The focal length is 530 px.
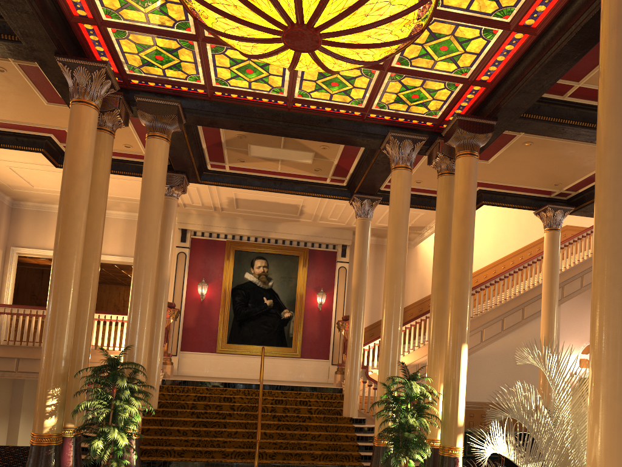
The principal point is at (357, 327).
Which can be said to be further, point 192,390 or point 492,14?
point 192,390

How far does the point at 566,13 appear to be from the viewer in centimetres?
602

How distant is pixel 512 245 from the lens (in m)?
18.2

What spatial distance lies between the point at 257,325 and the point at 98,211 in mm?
8481

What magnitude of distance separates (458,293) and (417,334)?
5.45 metres

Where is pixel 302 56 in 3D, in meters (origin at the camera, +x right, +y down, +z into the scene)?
(-0.64, -3.23, 6.29)

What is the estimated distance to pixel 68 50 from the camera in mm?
7129

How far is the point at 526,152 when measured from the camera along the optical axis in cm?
990

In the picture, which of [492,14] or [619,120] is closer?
[619,120]

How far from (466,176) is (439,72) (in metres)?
1.53

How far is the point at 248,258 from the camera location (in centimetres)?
1627

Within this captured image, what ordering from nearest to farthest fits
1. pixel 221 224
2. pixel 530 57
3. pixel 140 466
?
pixel 530 57
pixel 140 466
pixel 221 224

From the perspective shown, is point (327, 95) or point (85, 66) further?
point (327, 95)

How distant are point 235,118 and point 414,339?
1029 cm

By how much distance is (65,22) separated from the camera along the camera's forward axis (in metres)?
6.72

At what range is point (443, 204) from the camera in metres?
8.91

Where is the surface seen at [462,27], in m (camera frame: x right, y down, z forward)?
(1.29, -3.66, 6.43)

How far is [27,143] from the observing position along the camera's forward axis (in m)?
10.4

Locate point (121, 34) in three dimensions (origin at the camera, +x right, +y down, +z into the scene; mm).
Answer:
(-3100, -3858, 6968)

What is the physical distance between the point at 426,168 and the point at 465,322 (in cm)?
441

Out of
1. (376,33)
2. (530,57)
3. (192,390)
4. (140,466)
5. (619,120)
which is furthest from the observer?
(192,390)

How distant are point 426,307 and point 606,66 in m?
14.2

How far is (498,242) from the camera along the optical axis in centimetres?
1809
